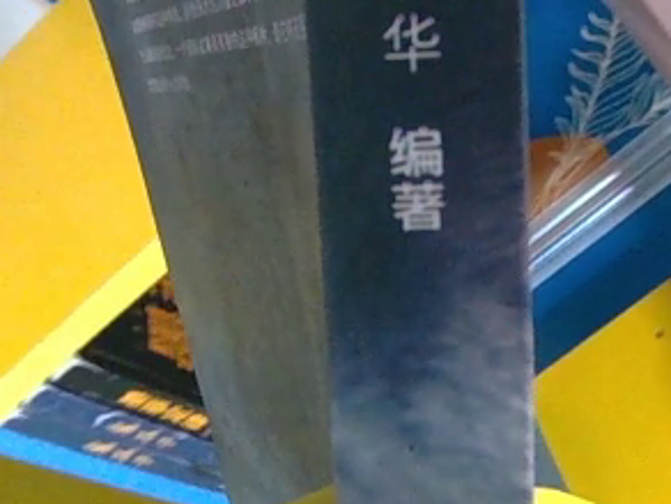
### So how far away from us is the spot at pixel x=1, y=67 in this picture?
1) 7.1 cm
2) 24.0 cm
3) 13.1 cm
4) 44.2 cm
4

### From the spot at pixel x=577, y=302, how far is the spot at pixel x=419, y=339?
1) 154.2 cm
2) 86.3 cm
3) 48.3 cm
2

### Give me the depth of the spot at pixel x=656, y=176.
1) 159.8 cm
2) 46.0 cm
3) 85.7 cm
3

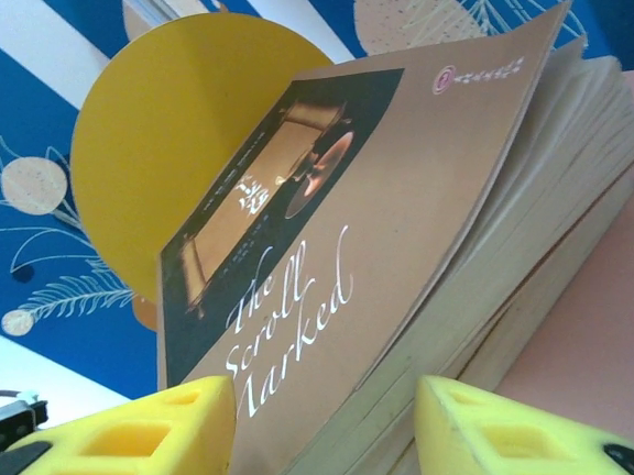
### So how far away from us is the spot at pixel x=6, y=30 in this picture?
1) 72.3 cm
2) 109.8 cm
1

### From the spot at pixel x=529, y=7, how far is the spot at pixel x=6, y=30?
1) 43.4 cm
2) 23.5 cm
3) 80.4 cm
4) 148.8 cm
3

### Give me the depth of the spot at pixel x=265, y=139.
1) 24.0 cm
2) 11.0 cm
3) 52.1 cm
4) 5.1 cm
1

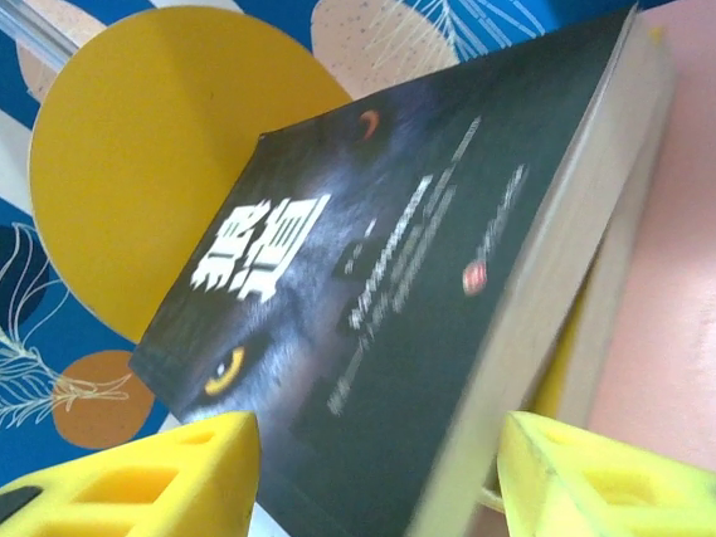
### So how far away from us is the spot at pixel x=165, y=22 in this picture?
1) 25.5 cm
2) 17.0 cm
1

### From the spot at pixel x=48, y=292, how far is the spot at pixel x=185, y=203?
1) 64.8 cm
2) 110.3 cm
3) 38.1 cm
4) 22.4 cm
1

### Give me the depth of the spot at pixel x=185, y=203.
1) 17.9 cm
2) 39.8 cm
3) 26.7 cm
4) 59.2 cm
3

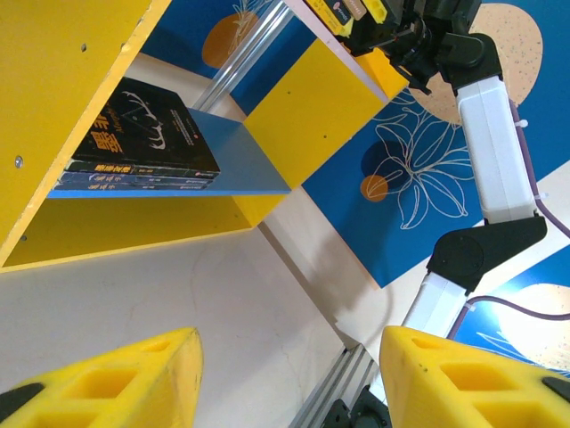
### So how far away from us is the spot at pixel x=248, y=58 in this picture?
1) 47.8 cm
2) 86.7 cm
2

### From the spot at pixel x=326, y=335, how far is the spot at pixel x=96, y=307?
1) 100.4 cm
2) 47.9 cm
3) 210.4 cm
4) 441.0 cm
2

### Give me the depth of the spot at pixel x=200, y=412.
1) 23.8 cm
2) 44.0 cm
2

